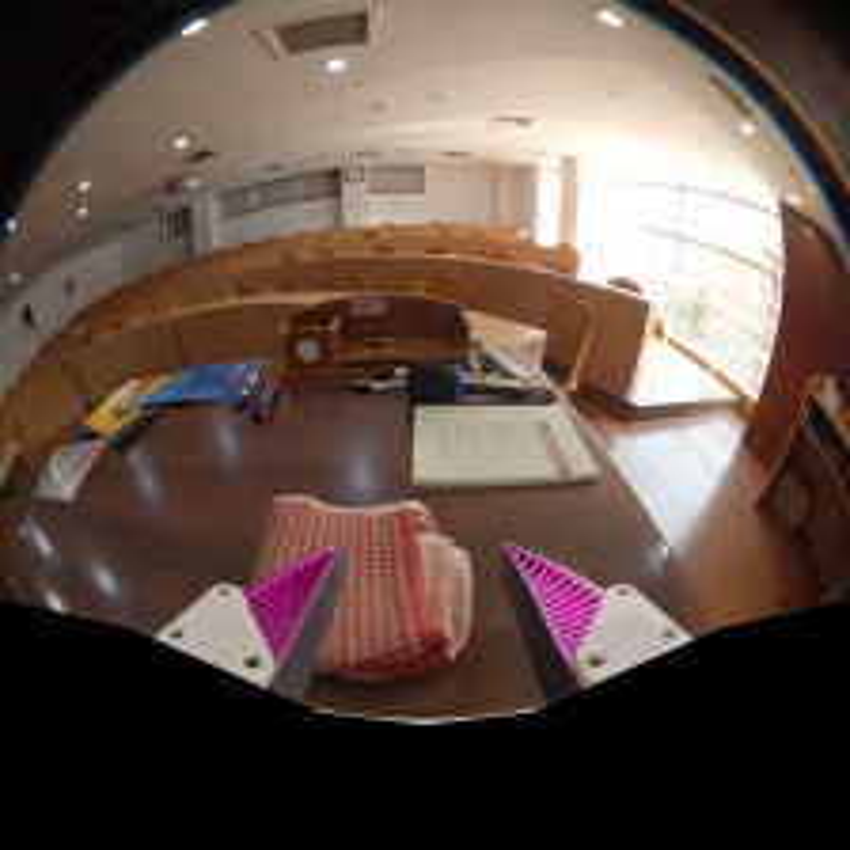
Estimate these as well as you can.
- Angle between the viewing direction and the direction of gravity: 55 deg
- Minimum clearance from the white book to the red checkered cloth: 0.061 metres
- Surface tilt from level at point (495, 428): 1 deg
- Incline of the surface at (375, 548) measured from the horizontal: 3 deg
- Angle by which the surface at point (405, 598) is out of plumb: 49 deg
